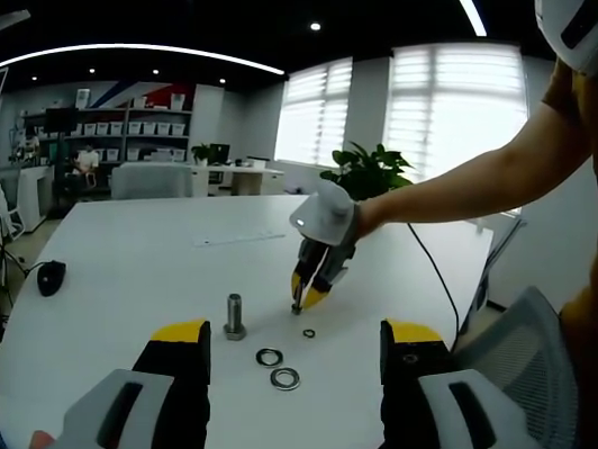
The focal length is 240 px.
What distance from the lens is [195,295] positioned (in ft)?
1.23

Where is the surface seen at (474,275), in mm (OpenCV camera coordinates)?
(601, 173, 634)

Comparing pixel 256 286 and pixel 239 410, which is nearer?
pixel 239 410

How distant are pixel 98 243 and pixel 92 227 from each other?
0.14 metres

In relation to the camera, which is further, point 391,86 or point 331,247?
point 391,86

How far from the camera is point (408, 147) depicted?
90.94 inches

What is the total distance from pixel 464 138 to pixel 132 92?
5.52 meters

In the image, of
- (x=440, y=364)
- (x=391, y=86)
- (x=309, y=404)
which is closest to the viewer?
(x=440, y=364)

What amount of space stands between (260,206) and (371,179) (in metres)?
0.54

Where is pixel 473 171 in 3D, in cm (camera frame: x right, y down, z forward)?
(23.7, -7.0, 25.2)

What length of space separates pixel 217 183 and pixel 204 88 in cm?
294.3

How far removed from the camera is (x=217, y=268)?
19.24 inches

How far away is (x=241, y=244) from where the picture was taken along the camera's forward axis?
0.64 metres

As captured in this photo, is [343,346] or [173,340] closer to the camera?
[173,340]

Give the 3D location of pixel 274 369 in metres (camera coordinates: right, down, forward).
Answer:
(-0.028, 0.183, 0.258)

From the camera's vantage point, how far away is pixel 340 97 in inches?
121.54

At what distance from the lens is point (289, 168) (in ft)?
12.76

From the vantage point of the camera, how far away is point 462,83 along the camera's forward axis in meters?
1.69

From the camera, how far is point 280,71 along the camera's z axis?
12.667 feet

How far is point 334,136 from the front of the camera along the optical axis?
3224mm

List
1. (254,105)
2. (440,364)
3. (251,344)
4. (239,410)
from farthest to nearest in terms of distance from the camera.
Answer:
(254,105) > (251,344) > (239,410) > (440,364)

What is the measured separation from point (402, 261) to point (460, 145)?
1.91 meters

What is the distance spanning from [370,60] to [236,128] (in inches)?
142.00
